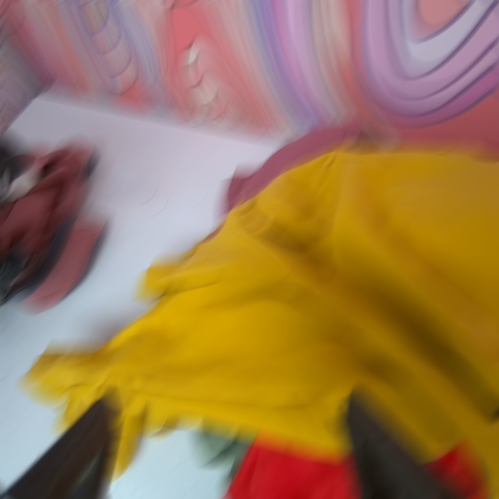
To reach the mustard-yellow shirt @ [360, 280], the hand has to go right.
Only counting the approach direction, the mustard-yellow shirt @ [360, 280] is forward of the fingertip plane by 10.4 cm.
